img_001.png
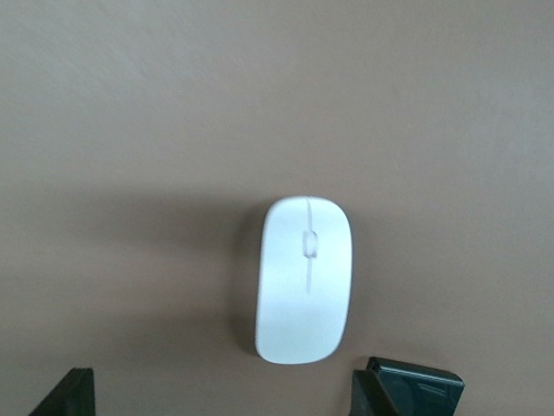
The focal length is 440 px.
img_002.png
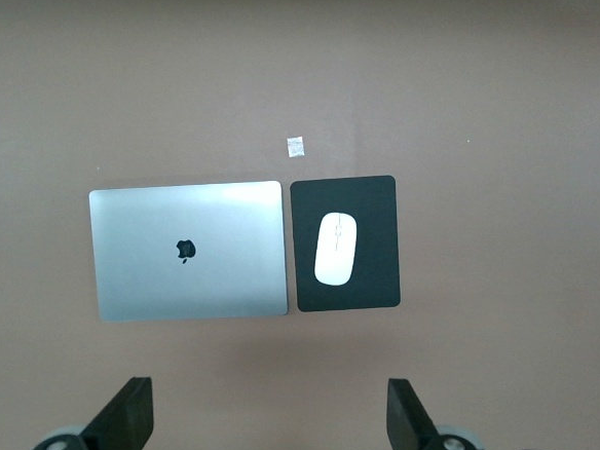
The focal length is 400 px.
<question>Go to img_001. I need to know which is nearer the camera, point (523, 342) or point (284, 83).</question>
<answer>Point (284, 83).</answer>
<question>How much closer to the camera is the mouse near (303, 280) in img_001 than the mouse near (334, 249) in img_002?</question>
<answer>35.5 cm.</answer>
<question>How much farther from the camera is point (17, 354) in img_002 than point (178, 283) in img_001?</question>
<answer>36.5 cm.</answer>
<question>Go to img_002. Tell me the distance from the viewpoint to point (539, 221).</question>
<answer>Roughly 62.1 cm.</answer>
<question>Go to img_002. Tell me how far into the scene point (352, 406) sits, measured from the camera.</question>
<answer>Roughly 64.0 cm.</answer>
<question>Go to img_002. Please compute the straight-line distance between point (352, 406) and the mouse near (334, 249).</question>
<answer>Roughly 26.1 cm.</answer>
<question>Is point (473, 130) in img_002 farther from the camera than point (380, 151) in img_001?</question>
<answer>Yes.</answer>
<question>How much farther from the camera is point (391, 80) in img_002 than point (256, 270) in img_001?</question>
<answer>32.3 cm.</answer>
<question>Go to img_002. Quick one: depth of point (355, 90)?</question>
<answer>Roughly 61.4 cm.</answer>
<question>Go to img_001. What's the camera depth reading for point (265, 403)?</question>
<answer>Roughly 31.0 cm.</answer>
